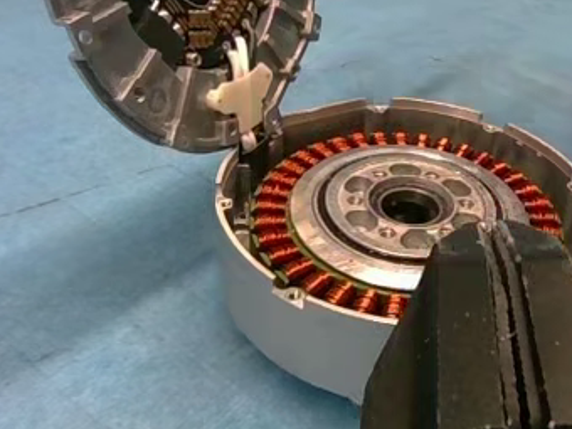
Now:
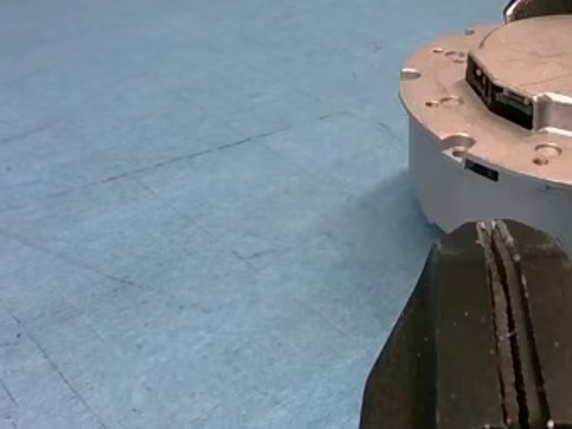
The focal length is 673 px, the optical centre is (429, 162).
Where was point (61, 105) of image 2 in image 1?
out of view
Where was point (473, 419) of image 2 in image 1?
on the gripper
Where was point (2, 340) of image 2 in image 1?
out of view
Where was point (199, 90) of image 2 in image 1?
[0, 131]
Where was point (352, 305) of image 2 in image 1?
[153, 418]
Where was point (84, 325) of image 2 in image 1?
out of view
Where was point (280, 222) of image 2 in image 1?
[79, 312]
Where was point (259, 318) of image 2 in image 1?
out of view
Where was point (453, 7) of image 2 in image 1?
hidden
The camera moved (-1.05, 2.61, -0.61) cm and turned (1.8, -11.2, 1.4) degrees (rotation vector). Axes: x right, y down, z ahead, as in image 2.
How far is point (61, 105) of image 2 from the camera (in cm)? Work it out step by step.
Match in image 1: out of view, so can't triangulate
Depth ≈ 23.0 cm
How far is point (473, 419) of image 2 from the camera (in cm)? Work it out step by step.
Match in image 1: it moves with the camera, so can't triangulate
Depth ≈ 6.1 cm
